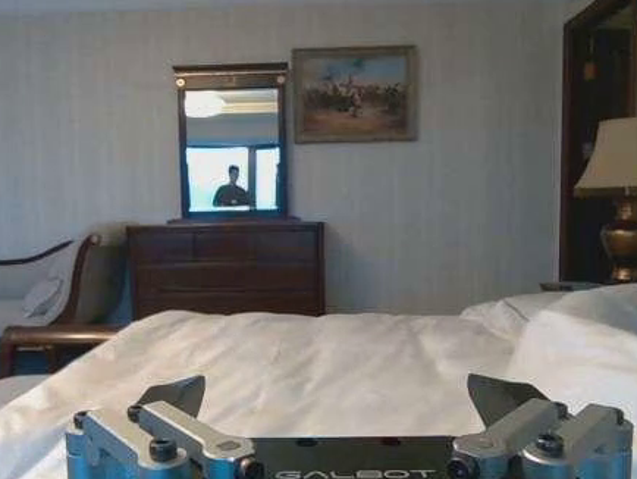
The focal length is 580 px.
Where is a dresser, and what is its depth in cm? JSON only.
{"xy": [207, 268], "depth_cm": 336.5}
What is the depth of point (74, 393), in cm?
108.9
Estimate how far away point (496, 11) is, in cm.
367.5
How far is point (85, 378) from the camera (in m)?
1.195
